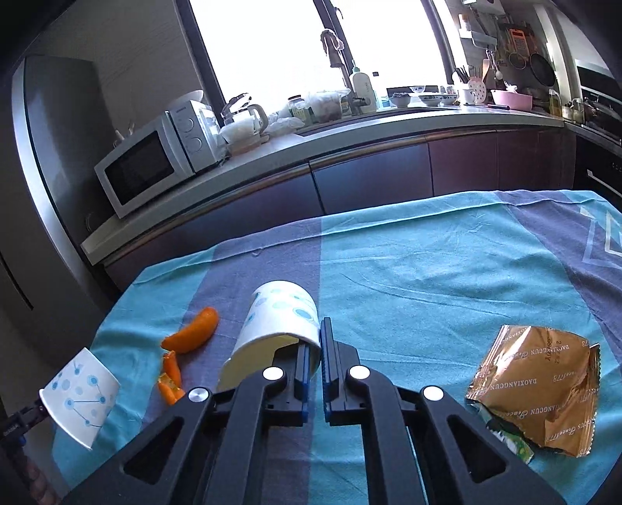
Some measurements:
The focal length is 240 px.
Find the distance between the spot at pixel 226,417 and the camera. The depth is 0.064 metres.
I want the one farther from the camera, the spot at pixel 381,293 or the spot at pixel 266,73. The spot at pixel 266,73 is deeper.
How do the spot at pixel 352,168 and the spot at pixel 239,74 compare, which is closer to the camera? It's the spot at pixel 352,168.
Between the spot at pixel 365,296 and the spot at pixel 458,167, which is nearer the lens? Looks like the spot at pixel 365,296.
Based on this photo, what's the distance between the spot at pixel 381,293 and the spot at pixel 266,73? The distance is about 1.214 metres.
